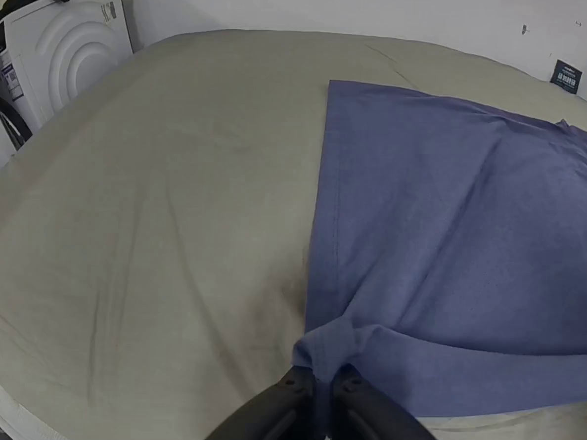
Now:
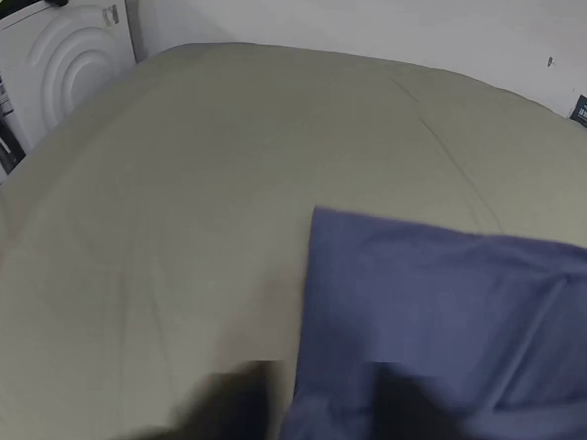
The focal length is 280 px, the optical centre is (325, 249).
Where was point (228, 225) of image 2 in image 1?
[233, 138]
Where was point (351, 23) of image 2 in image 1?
[332, 6]
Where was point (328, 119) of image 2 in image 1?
[314, 73]
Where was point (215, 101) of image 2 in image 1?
[214, 68]
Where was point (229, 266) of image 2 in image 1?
[234, 162]
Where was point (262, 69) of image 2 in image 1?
[254, 45]
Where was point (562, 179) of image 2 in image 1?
[533, 116]
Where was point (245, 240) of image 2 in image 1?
[247, 145]
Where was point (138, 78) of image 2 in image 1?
[139, 61]
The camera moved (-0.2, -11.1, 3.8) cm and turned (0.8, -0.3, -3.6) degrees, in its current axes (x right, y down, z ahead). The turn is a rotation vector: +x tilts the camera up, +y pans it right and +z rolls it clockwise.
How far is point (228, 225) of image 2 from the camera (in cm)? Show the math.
Same point in image 1: (233, 138)
Lens distortion: too large to triangulate
Estimated depth: about 27.3 cm
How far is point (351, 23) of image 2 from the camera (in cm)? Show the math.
Same point in image 1: (332, 6)
Lens distortion: too large to triangulate
Estimated depth: about 73.9 cm
